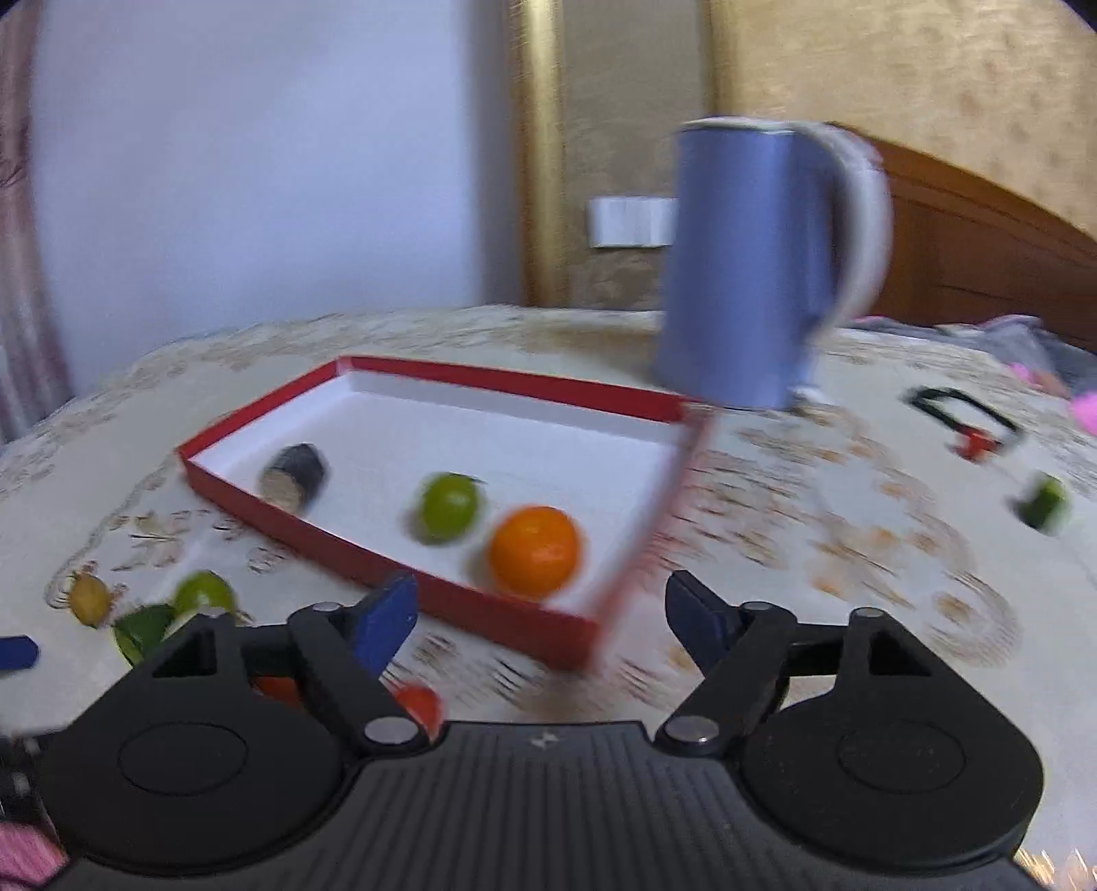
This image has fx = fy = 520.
<question>How much jaw opening does the green fruit at (450,508) require?</question>
<answer>30 millimeters</answer>
<question>How far is the green fruit at (450,508) from me, looking through this camera?</question>
<answer>249 millimeters</answer>
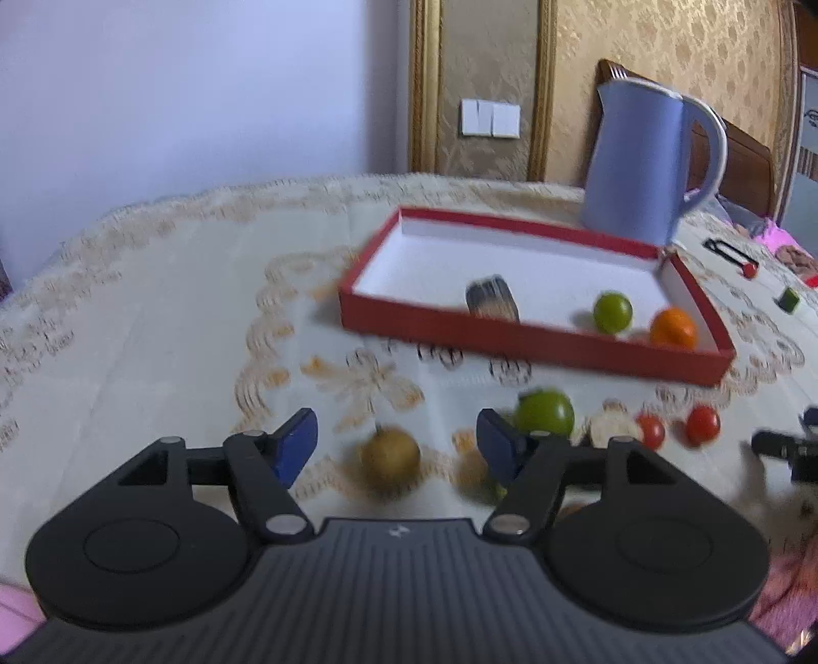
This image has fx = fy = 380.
<question>How much jaw opening does the brown fruit at (389,456) require?</question>
<answer>28 millimeters</answer>
<question>How far is the brown fruit at (389,456) from me, looking through this camera?</question>
<answer>163 millimeters</answer>
